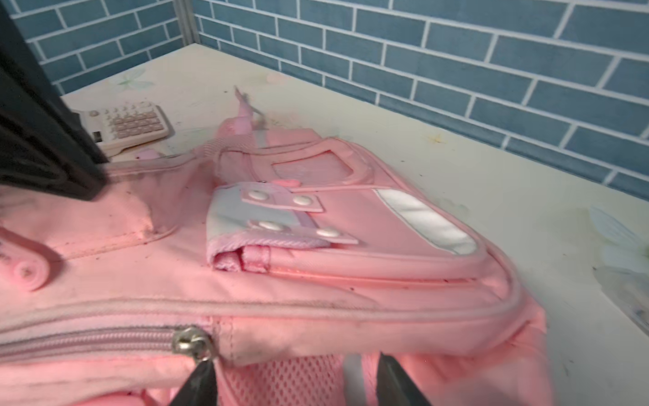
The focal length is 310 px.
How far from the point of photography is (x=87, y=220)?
0.126m

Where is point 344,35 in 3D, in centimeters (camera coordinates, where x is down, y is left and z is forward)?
(-28.1, -3.4, 55.6)

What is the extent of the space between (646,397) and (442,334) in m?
0.240

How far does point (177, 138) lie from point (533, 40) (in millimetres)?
510

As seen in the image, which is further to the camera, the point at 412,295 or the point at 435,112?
the point at 435,112

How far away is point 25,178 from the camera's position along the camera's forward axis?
0.107 metres

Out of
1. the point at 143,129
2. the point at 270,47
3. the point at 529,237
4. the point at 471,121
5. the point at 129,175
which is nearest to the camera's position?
the point at 129,175

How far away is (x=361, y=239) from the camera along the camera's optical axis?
0.184 meters

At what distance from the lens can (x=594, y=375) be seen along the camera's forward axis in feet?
0.894

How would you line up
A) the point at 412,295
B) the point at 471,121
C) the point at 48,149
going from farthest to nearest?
the point at 471,121 > the point at 412,295 > the point at 48,149

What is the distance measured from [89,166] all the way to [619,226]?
50.0cm

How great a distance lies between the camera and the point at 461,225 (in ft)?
0.741

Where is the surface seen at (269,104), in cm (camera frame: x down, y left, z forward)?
(-16.7, 10.3, 55.4)

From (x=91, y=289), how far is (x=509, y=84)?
0.518 metres

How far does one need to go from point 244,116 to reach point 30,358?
0.421 metres

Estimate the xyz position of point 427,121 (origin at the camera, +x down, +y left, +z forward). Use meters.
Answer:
(-0.132, -0.175, 0.554)

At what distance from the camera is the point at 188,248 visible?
5.45 inches

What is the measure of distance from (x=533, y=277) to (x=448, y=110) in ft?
0.929

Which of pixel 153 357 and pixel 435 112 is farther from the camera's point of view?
pixel 435 112

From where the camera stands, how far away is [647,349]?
11.43 inches

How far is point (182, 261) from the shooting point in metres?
0.131

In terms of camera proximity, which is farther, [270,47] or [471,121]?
[270,47]

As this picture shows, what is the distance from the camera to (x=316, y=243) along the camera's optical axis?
155 mm
